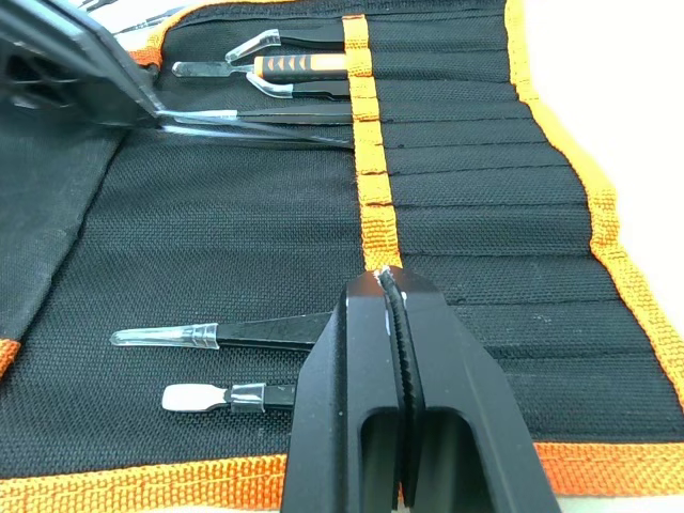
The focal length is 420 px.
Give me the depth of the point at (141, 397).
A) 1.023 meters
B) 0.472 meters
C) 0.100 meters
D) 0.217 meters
C) 0.100 meters

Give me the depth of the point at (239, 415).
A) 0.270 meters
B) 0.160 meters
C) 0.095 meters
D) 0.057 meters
C) 0.095 meters

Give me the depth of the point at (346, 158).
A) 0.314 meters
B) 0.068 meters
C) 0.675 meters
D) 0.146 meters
D) 0.146 meters

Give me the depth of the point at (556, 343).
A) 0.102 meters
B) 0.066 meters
A) 0.102 meters

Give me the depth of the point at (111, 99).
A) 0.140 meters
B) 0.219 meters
A) 0.140 meters

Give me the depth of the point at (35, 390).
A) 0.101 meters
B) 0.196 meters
A) 0.101 meters

